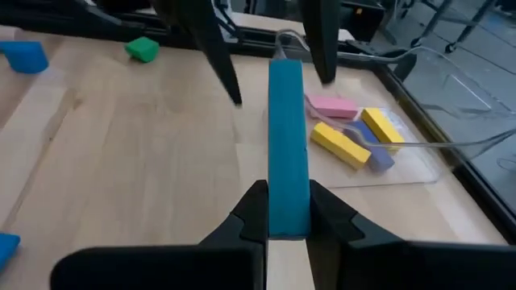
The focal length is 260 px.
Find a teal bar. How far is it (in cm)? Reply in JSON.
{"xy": [289, 185], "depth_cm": 9.1}
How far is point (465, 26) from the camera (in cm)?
338.7
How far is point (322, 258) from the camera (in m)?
0.076
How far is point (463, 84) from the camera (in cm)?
34.7
